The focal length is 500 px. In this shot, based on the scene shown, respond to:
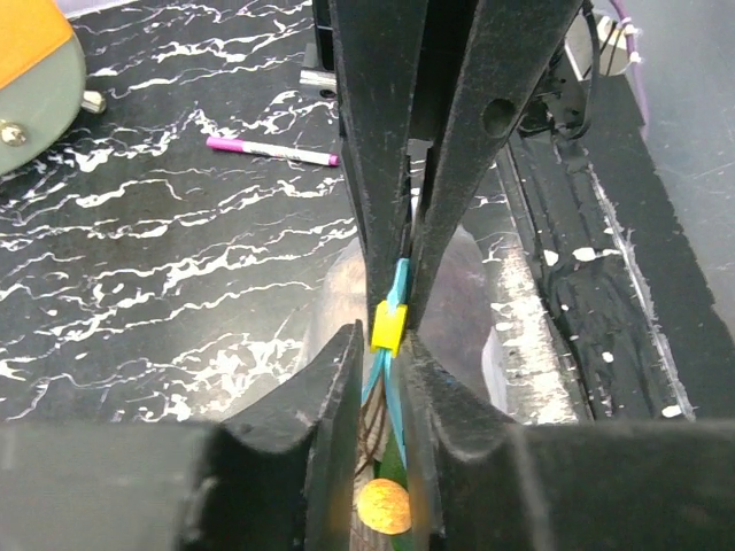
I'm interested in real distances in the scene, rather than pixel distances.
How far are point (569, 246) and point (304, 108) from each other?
30.2cm

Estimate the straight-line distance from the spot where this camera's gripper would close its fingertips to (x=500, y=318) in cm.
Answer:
28.3

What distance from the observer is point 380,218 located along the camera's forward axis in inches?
5.31

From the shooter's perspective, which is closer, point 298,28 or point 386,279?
point 386,279

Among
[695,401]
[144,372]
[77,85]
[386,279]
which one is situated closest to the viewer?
[386,279]

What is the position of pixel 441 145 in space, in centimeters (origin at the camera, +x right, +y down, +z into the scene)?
(1.9, -3.3, 12.5)

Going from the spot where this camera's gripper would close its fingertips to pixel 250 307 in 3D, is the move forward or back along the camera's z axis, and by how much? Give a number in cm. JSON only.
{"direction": "forward", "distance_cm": 30.2}

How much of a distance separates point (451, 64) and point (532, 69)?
0.018m

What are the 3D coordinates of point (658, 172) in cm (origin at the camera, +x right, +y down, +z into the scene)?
(26.2, -9.2, 43.4)

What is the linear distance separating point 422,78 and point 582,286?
343 millimetres

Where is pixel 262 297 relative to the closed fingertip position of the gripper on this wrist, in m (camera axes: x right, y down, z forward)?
(-0.098, 0.000, 0.304)

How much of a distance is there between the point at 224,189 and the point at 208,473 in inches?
19.58

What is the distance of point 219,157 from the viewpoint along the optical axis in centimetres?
52.1

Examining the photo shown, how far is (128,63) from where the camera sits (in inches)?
23.48

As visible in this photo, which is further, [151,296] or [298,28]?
[298,28]

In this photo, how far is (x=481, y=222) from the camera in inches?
17.55

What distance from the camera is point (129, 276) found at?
0.485 m

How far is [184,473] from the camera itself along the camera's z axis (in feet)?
0.105

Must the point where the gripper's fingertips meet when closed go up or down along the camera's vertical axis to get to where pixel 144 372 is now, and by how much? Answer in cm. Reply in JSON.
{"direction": "down", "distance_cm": 6.6}

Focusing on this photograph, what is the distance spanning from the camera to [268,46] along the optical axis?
570 millimetres

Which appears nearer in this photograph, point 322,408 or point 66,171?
point 322,408

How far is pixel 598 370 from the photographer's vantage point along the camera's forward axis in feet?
1.260

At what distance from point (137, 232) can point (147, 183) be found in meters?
0.057

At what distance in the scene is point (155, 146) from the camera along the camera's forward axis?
54.1 cm

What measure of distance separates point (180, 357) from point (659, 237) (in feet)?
1.405

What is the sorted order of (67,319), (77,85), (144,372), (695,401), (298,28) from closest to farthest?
(695,401)
(144,372)
(67,319)
(77,85)
(298,28)

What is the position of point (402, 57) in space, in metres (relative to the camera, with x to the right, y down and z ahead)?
(0.008, -0.048, 0.110)
